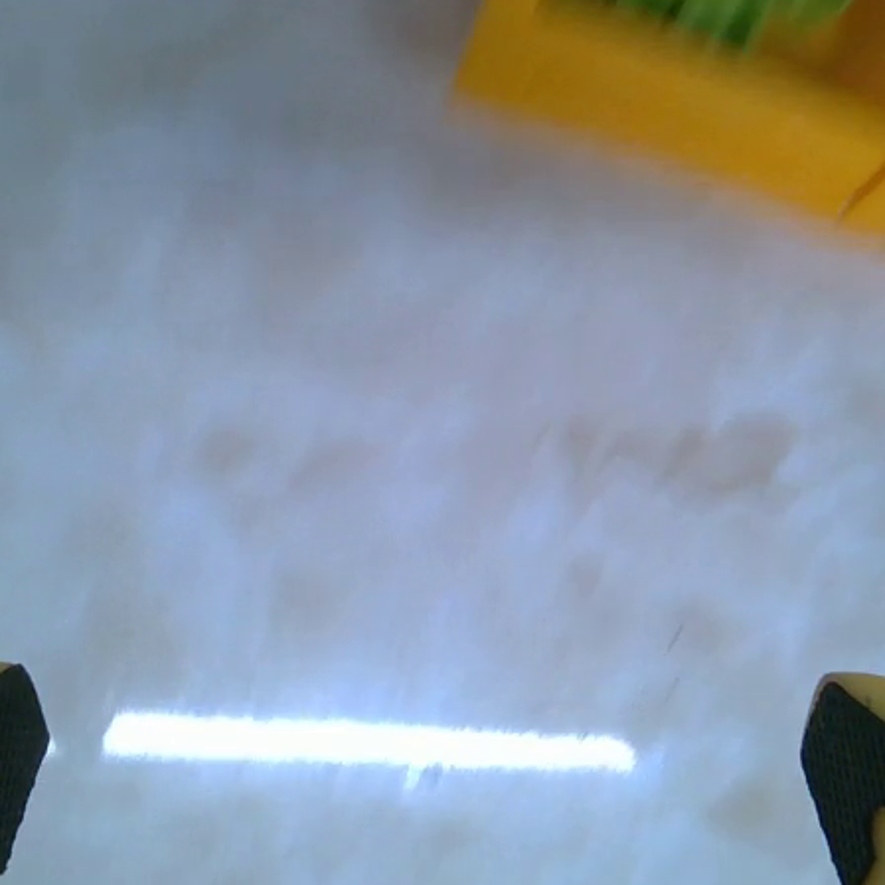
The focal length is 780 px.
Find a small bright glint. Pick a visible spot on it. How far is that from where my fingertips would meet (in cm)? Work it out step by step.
Where the fingertips would meet: at (420, 707), depth: about 9.4 cm
Small bright glint: at (139, 733), depth: about 20.5 cm
Forward = object depth - fingertip depth = 20.5 - 9.4 = 11.1 cm
Right of the fingertips: about -7.4 cm
Down from the fingertips: about 4.8 cm
Straight-line distance = sqrt(forward^2 + right^2 + down^2) = sqrt(11.1^2 + (-7.4)^2 + 4.8^2) = 14.2 cm
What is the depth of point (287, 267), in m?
0.20
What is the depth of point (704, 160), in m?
0.19
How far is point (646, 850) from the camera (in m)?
0.24
